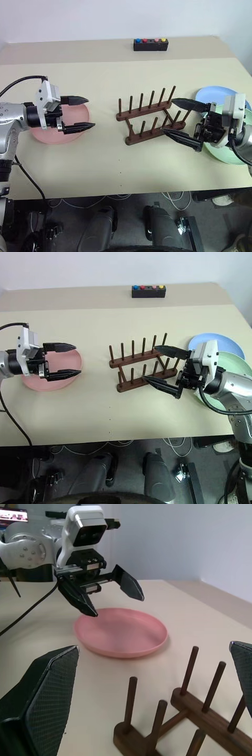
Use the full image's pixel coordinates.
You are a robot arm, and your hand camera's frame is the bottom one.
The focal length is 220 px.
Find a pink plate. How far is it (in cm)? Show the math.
Position in the image: (123, 634)
Opposite edges: (75, 633), (168, 633)
Apparent span = 168 - 75 = 93 px
Real span: about 18.0 cm
Distance from the camera = focal length * real span / apparent span = 220 * 18.0 / 93 = 42.6 cm
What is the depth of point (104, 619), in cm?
48.8
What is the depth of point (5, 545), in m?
0.320
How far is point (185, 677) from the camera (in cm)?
28.4
